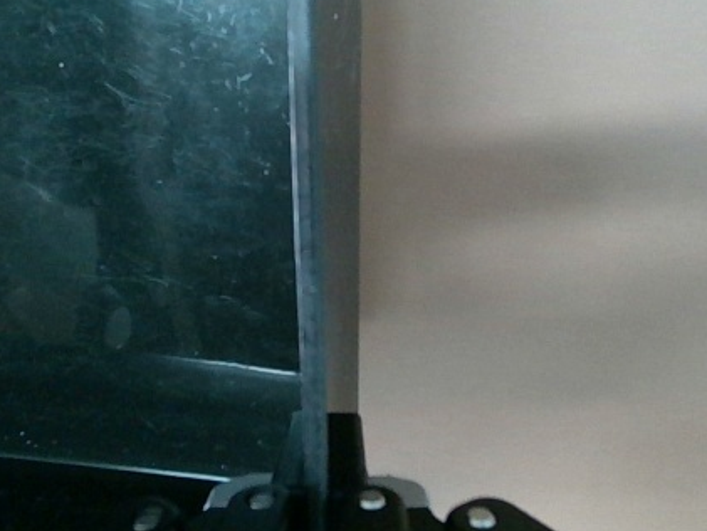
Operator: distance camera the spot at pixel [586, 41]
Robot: 22.1 cm
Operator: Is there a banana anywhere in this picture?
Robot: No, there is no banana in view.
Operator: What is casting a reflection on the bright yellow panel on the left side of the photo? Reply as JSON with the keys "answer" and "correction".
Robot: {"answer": null, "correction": "The panel on the left is not bright yellow; it is a dark, teal-black colour."}
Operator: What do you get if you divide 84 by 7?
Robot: Dividing 84 by 7 gives 12.
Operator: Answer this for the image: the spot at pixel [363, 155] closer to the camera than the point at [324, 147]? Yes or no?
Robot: no
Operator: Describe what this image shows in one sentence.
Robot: A dark, glossy, scratched surface with a grey vertical edge fills the left side, next to a plain beige-grey area with soft shadows, with black gripper parts and silver screws along the bottom.
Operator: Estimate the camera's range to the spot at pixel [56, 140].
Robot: 21.6 cm
